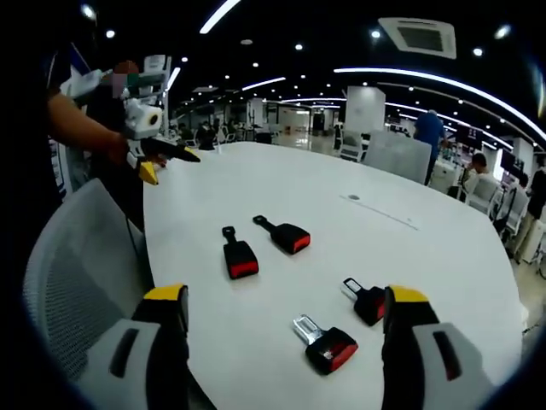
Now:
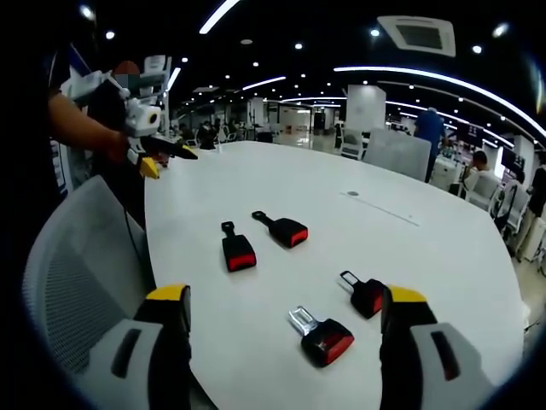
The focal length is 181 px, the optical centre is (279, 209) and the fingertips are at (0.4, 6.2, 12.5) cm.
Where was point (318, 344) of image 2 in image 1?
[323, 353]
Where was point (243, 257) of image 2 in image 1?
[245, 264]
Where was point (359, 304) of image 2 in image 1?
[362, 311]
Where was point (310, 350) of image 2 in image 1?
[314, 359]
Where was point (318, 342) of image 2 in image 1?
[323, 351]
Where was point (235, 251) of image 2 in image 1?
[237, 258]
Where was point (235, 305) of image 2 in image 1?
[237, 313]
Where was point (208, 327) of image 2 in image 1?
[210, 333]
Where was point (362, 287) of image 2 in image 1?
[365, 294]
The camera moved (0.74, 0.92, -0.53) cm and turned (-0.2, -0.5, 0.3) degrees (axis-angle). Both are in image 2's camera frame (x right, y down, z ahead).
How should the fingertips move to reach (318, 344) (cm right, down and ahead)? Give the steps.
Same point in image 1: (323, 353)
Lens distortion: too large to triangulate
Estimated depth ≈ 15.0 cm
Right of the camera ≈ 4.2 cm
Down from the camera ≈ 14.4 cm
Offset = (right, down, depth) - fingertips = (4.2, 14.4, 15.0) - (0.4, 6.2, 12.5) = (3.8, 8.2, 2.5) cm
Between the fingers? no
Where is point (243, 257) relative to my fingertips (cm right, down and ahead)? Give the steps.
Same point in image 1: (245, 264)
Lens distortion: small
Corrected for the turn = (245, 264) rotated by (0.2, 0.5, -0.3) degrees = (247, 263)
Shift in y = 263 - 257 = 6 px, too small to triangulate
Estimated depth ≈ 27.8 cm
Right of the camera ≈ -5.7 cm
Down from the camera ≈ 7.6 cm
Offset = (right, down, depth) - fingertips = (-5.7, 7.6, 27.8) - (0.4, 6.2, 12.5) = (-6.1, 1.4, 15.3) cm
Between the fingers? no
